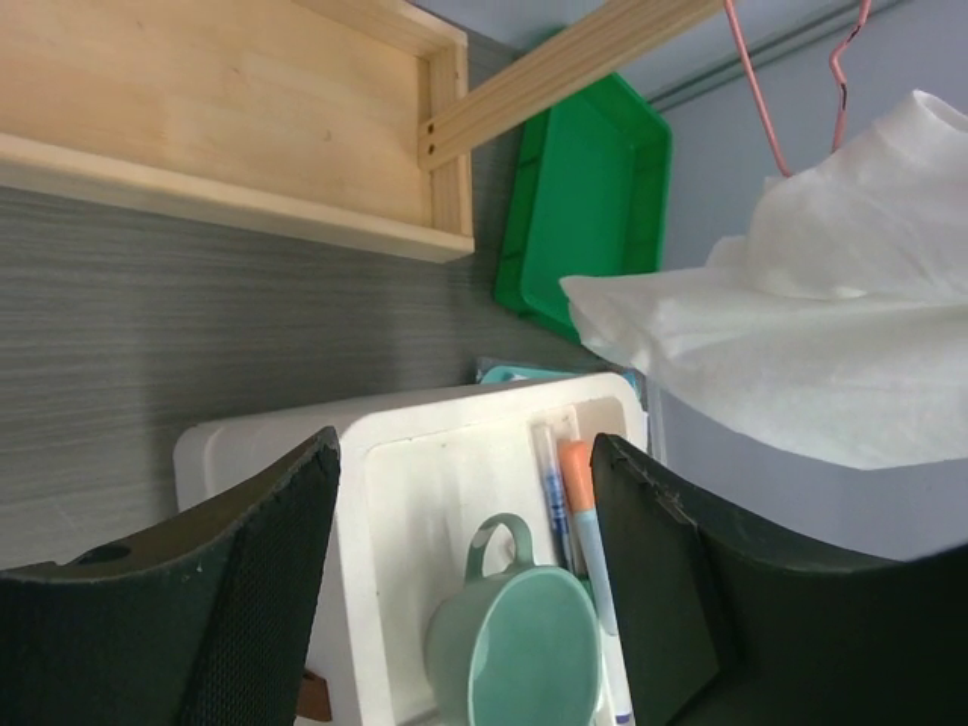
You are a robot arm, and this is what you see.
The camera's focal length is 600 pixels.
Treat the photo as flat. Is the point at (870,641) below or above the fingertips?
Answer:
Below.
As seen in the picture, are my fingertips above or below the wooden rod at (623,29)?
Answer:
Below.
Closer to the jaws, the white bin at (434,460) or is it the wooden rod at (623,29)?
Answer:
The white bin.
